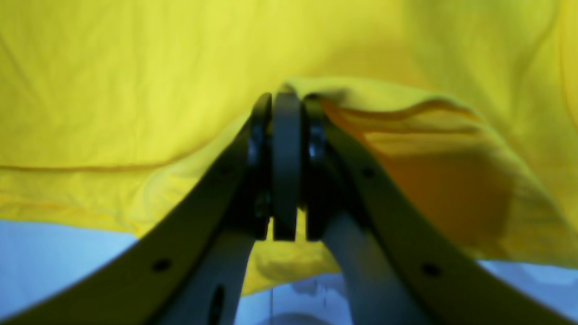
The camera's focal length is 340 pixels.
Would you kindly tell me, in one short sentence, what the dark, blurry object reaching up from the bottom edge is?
It appears to be the gripper that is handling the material.
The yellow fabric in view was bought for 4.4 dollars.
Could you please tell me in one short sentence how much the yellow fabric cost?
The yellow fabric cost 4.4 dollars.
Not the pixel distance, the real one: how far is pixel (202, 86) from pixel (200, 215)? Use inches.
around 7 in
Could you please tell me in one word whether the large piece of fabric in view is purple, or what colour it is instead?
Yellow
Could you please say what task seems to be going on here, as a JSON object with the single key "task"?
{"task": "handling a piece of cloth with a gripper"}
Please verify whether the lens is less than 2.2 in from pixel (200, 215).
no
